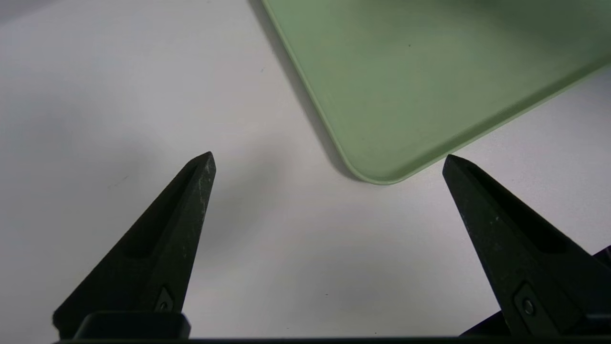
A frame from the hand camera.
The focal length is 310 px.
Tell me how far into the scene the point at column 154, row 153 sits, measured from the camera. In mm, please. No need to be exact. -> 221 millimetres
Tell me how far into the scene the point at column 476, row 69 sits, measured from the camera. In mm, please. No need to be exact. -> 244 millimetres
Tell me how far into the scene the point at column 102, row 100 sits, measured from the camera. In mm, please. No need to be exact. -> 216 millimetres
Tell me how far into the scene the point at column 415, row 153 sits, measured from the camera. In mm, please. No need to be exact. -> 241 millimetres
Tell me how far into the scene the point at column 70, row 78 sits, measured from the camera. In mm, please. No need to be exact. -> 214 millimetres
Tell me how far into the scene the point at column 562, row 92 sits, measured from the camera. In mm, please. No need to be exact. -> 254 millimetres
